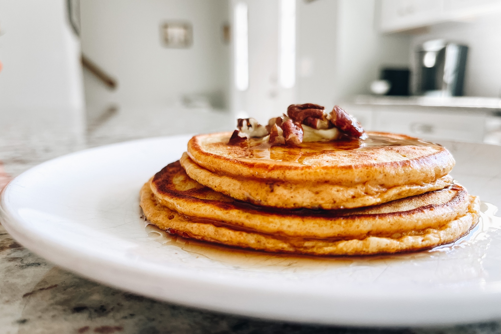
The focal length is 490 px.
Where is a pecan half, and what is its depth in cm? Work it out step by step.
Position in the image: (346, 123)
Edge pixels: (331, 111), (365, 138)
Apparent size = sqrt((365 - 331)^2 + (138 - 111)^2) = 43 px
True size ≈ 1.8 cm
Distance = focal length * true size / apparent size = 490 * 1.8 / 43 = 20.5 cm
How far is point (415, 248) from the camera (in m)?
0.156
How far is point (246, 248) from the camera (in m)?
0.160
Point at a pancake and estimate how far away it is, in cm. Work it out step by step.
Position in the image: (305, 224)
Edge pixels: (143, 209), (471, 226)
Apparent size = sqrt((471 - 143)^2 + (226 - 209)^2) = 328 px
True size ≈ 11.0 cm
Distance = focal length * true size / apparent size = 490 * 11.0 / 328 = 16.4 cm
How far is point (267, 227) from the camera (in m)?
0.159
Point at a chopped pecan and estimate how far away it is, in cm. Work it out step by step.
Position in the image: (304, 112)
Edge pixels: (287, 113), (323, 111)
Apparent size = sqrt((323 - 287)^2 + (113 - 111)^2) = 36 px
True size ≈ 1.6 cm
Distance = focal length * true size / apparent size = 490 * 1.6 / 36 = 21.8 cm
